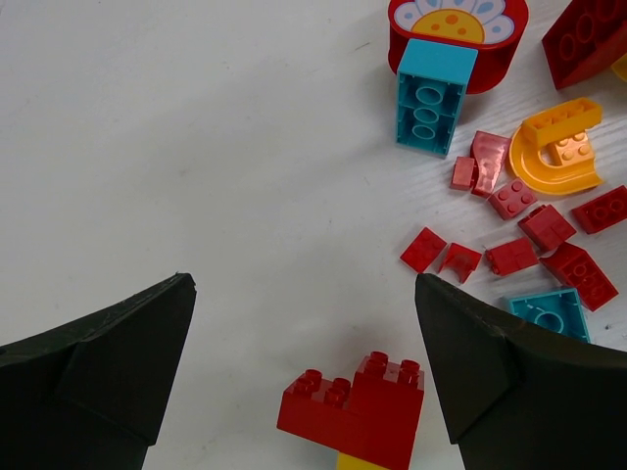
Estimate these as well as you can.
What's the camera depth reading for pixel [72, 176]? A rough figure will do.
approx. 305 mm
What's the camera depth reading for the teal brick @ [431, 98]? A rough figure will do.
approx. 184 mm
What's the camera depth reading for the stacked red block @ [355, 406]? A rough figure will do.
approx. 174 mm
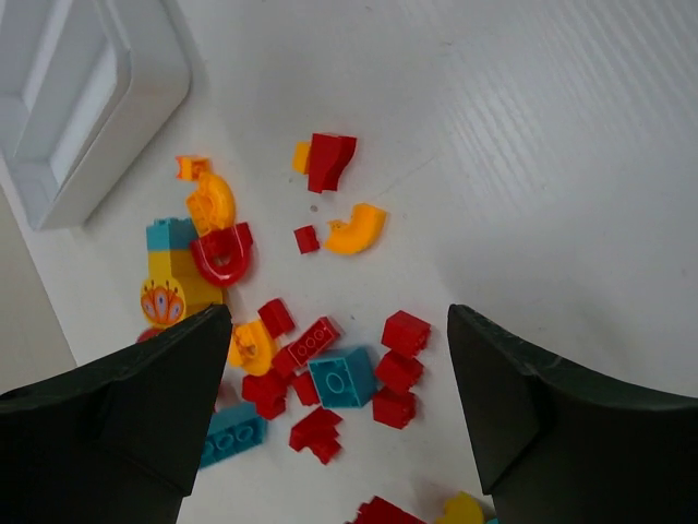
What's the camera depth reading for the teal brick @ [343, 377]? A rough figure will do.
approx. 249 mm
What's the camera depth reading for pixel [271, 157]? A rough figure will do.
approx. 271 mm
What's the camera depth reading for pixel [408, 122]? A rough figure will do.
approx. 211 mm
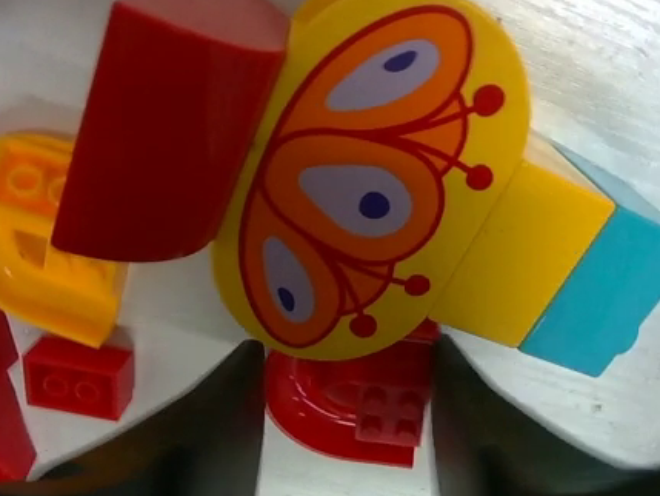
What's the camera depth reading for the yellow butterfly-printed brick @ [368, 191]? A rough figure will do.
approx. 93 mm
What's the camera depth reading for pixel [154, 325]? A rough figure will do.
approx. 156 mm
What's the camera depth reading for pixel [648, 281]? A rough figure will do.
approx. 102 mm
